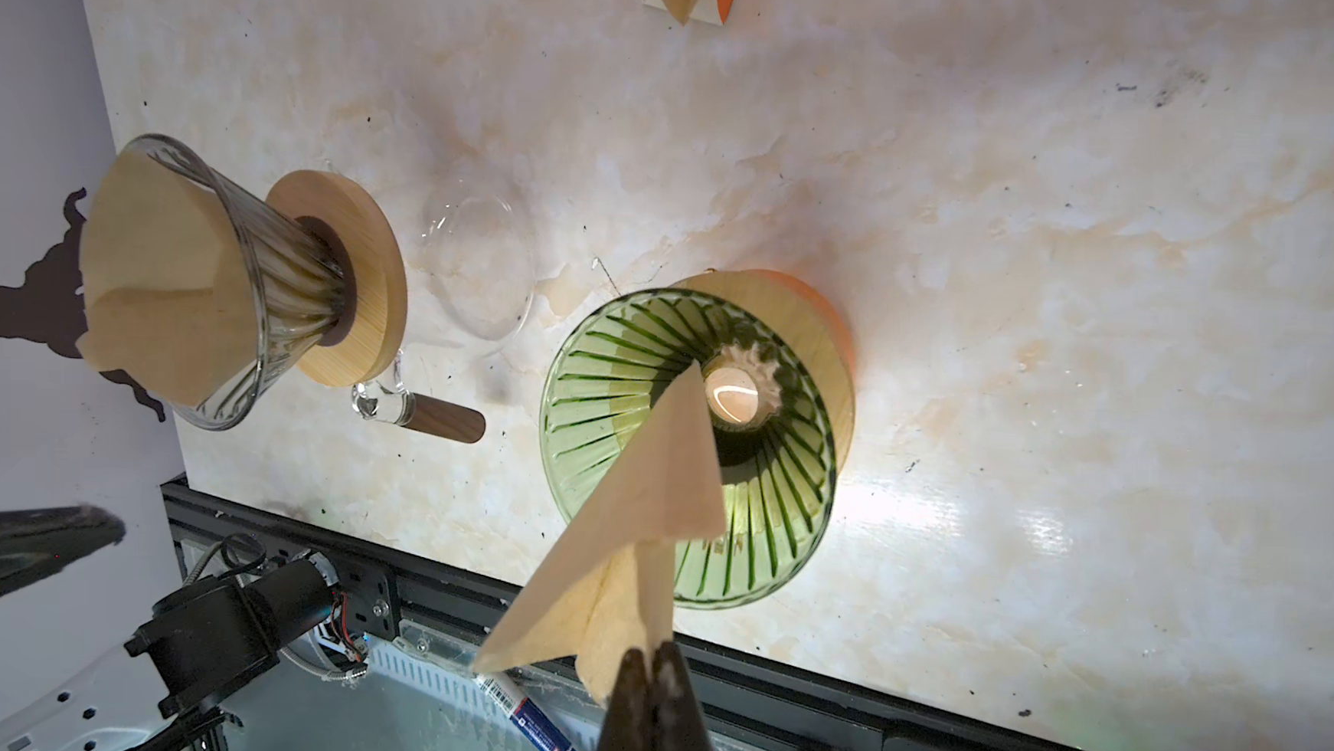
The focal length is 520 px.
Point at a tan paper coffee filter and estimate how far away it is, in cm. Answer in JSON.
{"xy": [169, 295], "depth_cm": 23.4}
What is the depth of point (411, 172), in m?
0.377
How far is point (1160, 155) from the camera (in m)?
0.209
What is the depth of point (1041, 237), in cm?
23.0
